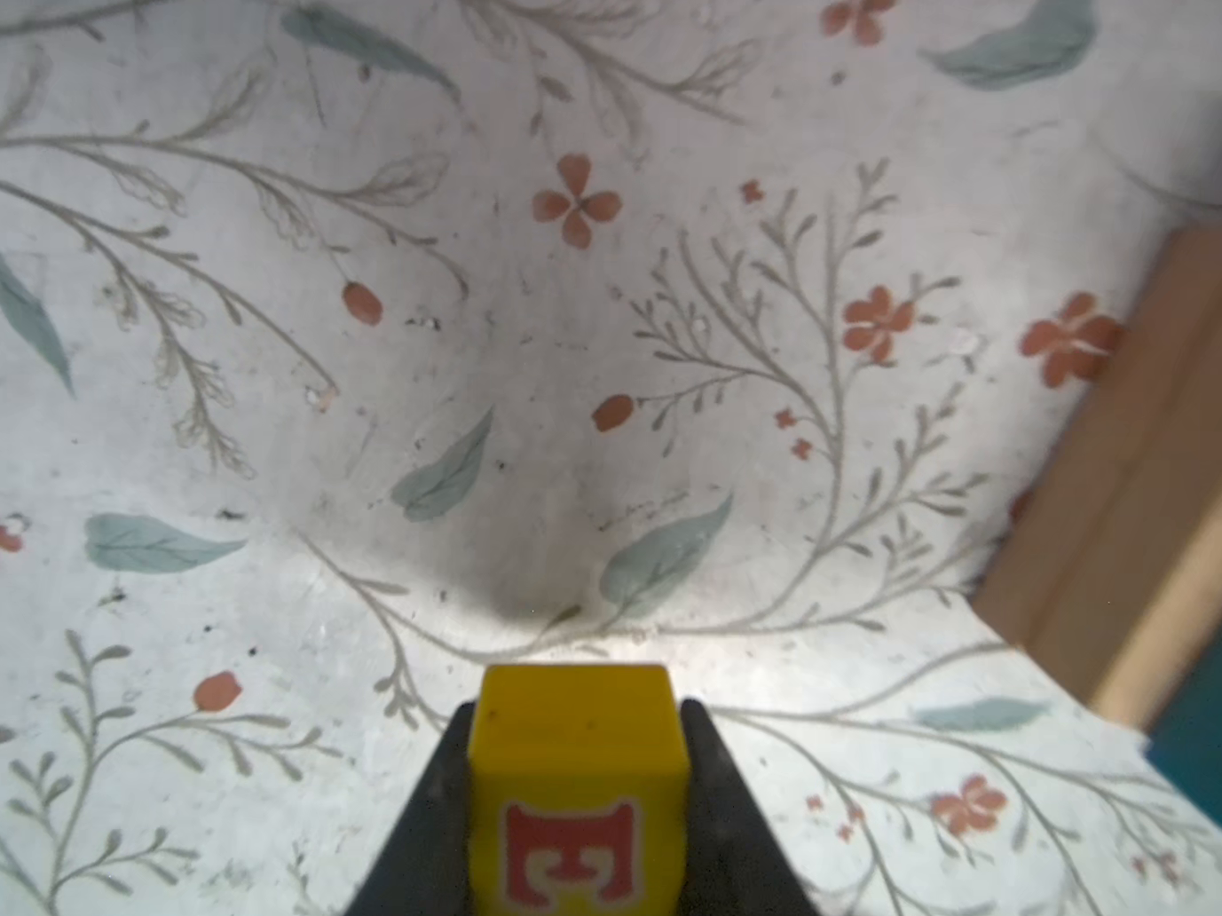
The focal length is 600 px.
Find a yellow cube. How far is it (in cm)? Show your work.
Location: (578, 748)
Edges: (470, 796), (687, 796)
Span in pixels = 687 − 470 = 217 px
Physical span ≈ 2.7 cm
Distance = focal length × physical span ÷ span in pixels = 600 × 2.7 ÷ 217 = 7.5 cm
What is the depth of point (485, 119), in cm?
10.2
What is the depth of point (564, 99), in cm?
10.1
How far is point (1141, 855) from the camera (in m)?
0.134
